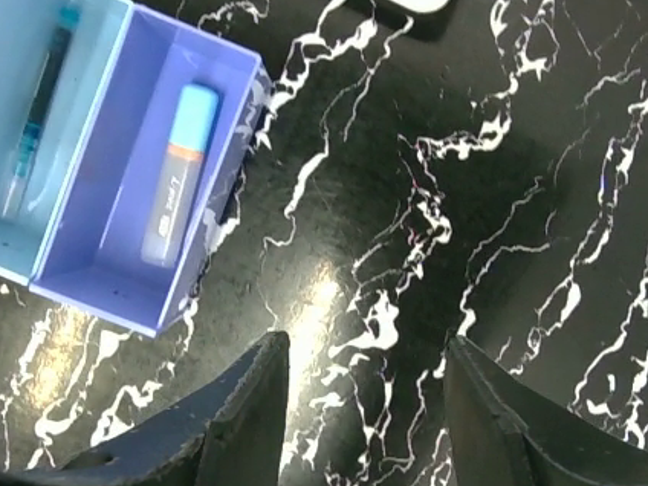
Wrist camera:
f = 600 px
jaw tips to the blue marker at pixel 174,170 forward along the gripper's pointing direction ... 8.3 in.
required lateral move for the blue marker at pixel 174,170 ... Left.
